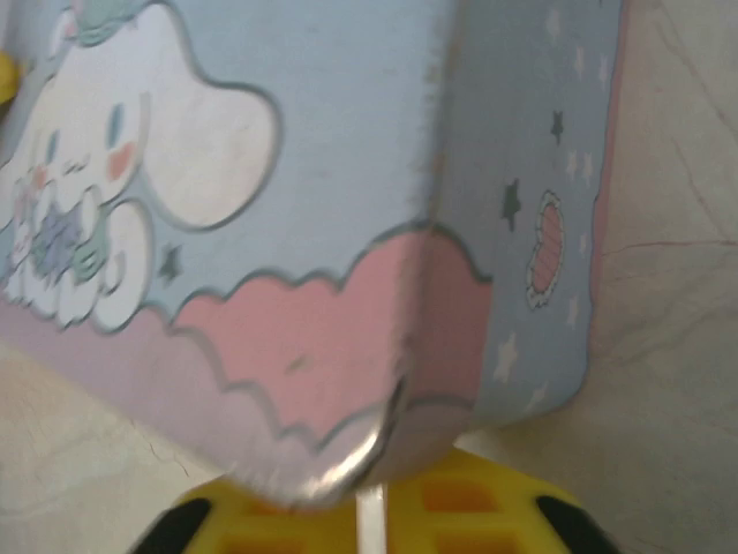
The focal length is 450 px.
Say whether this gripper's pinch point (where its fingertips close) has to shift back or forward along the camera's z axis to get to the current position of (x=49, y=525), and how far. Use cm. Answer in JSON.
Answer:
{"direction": "forward", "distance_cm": 15.7}

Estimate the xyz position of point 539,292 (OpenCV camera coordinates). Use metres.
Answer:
(0.028, 0.002, 0.071)

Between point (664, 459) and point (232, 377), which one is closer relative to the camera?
point (232, 377)

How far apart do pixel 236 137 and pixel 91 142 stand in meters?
0.05

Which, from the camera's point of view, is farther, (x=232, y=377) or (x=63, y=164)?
(x=63, y=164)

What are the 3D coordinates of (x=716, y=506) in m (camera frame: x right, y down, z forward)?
(0.062, 0.040, 0.079)

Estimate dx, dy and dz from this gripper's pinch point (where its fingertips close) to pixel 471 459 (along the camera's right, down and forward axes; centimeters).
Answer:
(1.6, -0.5, -1.8)

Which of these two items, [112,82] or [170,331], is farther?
[112,82]

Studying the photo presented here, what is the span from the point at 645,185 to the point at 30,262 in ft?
0.43

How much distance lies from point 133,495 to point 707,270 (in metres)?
0.23

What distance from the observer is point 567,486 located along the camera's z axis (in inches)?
3.69

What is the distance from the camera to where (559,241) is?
0.249ft

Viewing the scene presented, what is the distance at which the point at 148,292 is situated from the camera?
0.07 meters

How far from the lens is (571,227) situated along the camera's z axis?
0.08m

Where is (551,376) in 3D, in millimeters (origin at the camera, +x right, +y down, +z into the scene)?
(34, 18, 81)

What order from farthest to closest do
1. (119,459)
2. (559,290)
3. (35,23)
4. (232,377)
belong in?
(119,459), (35,23), (559,290), (232,377)

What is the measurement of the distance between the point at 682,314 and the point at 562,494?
4.6 centimetres

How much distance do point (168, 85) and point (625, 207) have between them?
0.09 meters

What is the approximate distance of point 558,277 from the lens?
7.7 centimetres

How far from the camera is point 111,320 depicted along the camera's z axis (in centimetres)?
7.2

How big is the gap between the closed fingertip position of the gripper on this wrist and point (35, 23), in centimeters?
13.8

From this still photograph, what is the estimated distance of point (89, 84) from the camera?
9.0 centimetres

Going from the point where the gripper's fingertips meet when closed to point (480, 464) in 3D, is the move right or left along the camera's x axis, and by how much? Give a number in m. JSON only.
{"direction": "right", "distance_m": 0.017}

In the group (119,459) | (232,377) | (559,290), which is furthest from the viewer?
(119,459)

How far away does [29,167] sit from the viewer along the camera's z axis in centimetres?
10.9

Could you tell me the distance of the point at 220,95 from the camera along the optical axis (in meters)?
0.06
